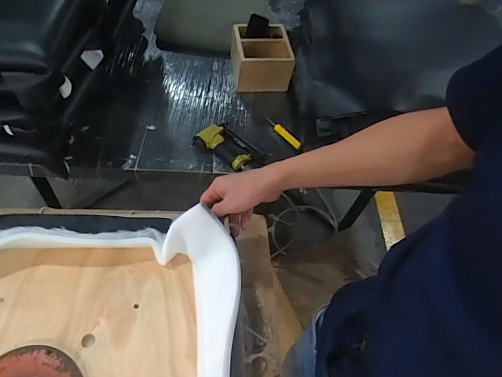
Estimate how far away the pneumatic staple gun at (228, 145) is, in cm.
116.8
